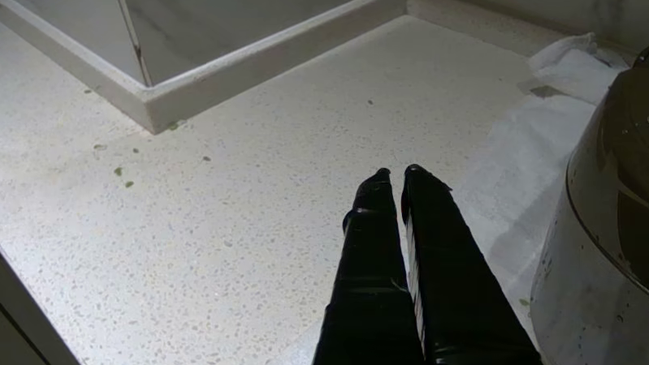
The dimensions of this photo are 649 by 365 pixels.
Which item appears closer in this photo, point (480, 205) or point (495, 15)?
point (480, 205)

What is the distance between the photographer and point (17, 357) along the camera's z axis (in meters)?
0.612

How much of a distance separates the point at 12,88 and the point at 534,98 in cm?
61.0

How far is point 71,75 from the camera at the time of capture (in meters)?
0.676

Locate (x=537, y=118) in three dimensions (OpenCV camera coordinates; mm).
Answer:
(222, -66, 532)

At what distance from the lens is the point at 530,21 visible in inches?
25.66

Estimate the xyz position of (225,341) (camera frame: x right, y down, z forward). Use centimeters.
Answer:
(-6.9, 11.3, 37.1)

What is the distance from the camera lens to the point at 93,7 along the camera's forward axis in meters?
0.557

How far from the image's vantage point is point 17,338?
602 millimetres

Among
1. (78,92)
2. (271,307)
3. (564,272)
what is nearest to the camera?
(564,272)

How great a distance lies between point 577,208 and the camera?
231 millimetres

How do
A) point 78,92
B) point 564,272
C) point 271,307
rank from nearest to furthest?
1. point 564,272
2. point 271,307
3. point 78,92

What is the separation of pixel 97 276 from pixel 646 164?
39.3 cm

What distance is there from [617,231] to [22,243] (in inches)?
17.96

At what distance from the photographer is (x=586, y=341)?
0.240 meters

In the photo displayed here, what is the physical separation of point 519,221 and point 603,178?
0.231 metres

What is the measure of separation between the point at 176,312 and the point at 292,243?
10.4cm

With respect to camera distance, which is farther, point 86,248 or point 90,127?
point 90,127

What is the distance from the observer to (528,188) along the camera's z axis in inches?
18.14

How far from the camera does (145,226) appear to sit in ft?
1.534

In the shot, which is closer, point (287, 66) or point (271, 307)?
point (271, 307)

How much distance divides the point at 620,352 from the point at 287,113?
1.418ft

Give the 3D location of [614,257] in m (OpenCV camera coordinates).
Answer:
(0.119, 0.031, 0.205)
